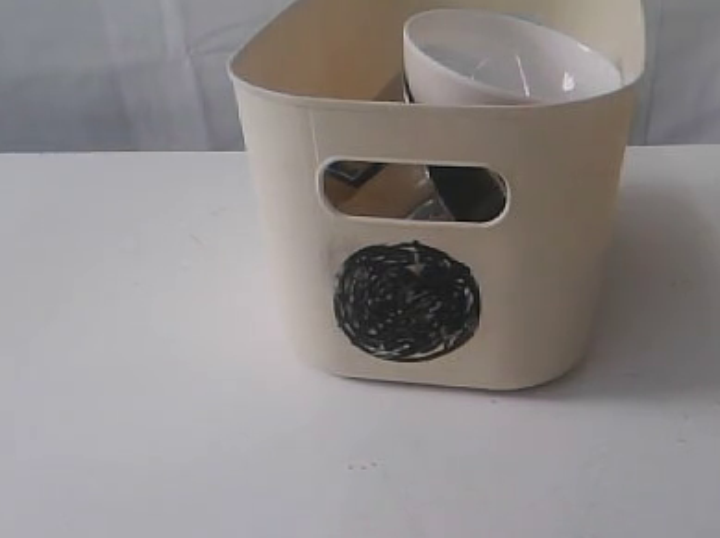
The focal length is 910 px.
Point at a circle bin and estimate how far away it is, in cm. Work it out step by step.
Location: (546, 259)
Edge pixels: (258, 186), (617, 186)
Apparent span = 617 - 258 = 359 px
True span ≈ 15.3 cm
Depth = focal length * true span / apparent span = 910 * 15.3 / 359 = 38.8 cm
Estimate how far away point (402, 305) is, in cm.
40.7
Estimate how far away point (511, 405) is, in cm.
43.1
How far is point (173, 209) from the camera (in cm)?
62.4
